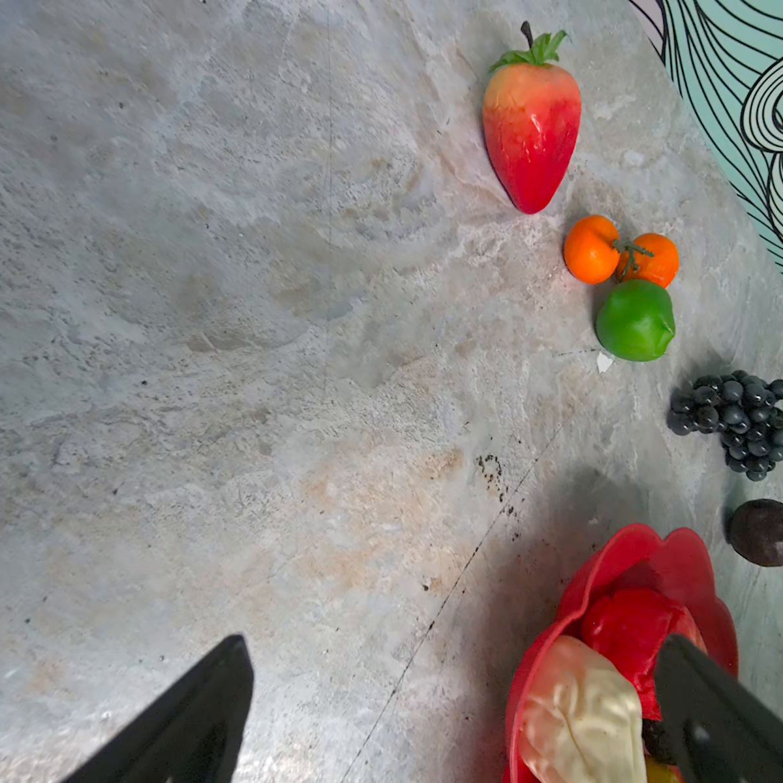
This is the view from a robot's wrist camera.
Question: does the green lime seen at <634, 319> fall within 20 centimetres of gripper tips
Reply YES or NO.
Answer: NO

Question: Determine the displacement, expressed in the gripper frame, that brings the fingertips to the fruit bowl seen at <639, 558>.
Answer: 12.7 centimetres to the right, 13.0 centimetres down, 15.5 centimetres forward

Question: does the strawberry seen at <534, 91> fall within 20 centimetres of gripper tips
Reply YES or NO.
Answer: NO

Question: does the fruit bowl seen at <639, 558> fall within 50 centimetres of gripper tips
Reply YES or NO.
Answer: YES

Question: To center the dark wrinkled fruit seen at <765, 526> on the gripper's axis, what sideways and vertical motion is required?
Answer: 30.4 centimetres to the right, 20.0 centimetres down

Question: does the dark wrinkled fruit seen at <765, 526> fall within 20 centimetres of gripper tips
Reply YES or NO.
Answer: NO

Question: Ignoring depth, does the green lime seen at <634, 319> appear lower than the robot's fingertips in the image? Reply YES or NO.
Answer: NO

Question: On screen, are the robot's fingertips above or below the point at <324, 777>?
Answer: above

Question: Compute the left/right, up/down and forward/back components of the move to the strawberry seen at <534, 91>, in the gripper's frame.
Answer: 4.8 centimetres to the right, 12.3 centimetres up, 22.5 centimetres forward

